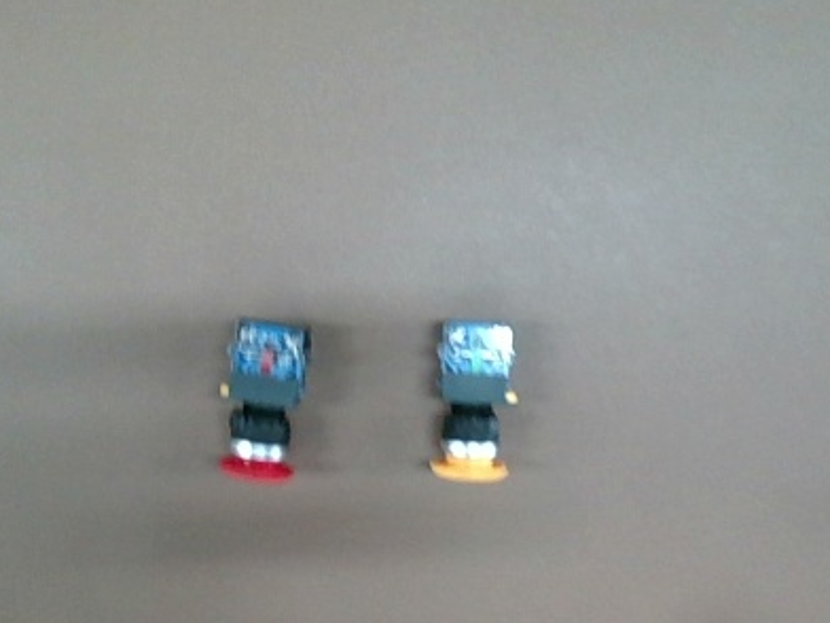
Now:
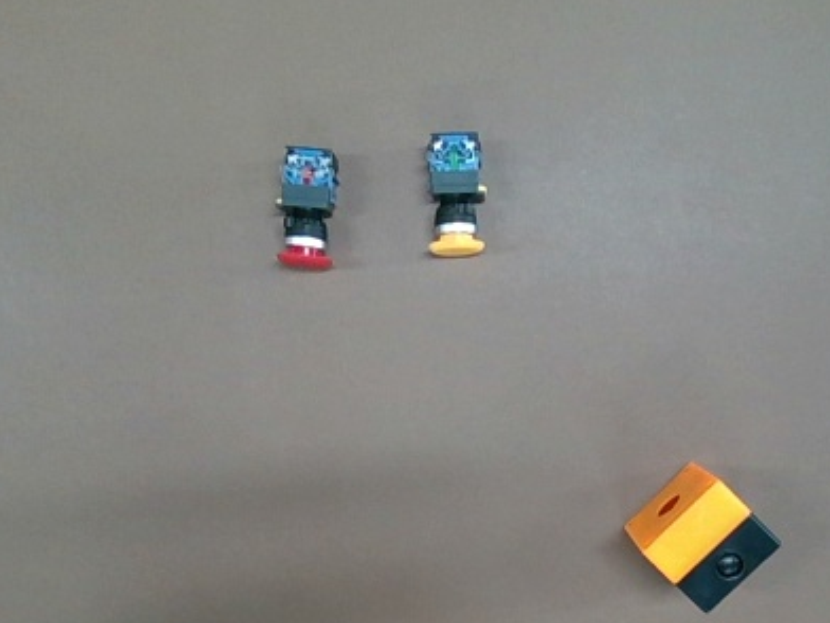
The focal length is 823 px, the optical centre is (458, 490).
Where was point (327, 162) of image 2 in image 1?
[295, 343]
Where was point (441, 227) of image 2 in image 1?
[450, 445]
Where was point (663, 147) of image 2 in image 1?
[756, 352]
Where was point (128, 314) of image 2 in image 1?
[5, 511]
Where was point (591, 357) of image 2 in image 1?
[631, 607]
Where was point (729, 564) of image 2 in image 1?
out of view
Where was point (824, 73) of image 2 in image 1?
out of view
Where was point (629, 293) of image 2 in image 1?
[689, 532]
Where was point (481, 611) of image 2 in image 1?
out of view
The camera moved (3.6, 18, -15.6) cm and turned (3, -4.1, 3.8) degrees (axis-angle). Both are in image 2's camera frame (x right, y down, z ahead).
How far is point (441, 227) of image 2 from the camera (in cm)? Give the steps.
Match in image 1: (450, 445)
Lens distortion: small
Corrected for the turn = (450, 445) rotated by (-3, 4.1, -3.8) degrees = (507, 487)
Parallax in y = 487 − 227 = 260 px
Pixels from centre = 487 − 490 = -3 px
Depth = (focal length × move down − pixels from centre × move ahead) ÷ parallax = (823 × 18 − (-3) × (-15.6)) ÷ 260 = (14814 − 46.8) ÷ 260 = 14767.2 ÷ 260 = 56.8 cm
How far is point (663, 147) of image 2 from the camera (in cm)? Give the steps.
Match in image 1: (756, 352)
Lens distortion: small
Corrected for the turn = (756, 352) rotated by (-3, 4.1, -3.8) degrees = (813, 371)
Parallax in y = 371 − 147 = 224 px
Pixels from centre = 371 − 490 = -119 px
Depth = (focal length × move down − pixels from centre × move ahead) ÷ parallax = (823 × 18 − (-119) × (-15.6)) ÷ 224 = (14814 − 1856.4) ÷ 224 = 12957.6 ÷ 224 = 57.8 cm
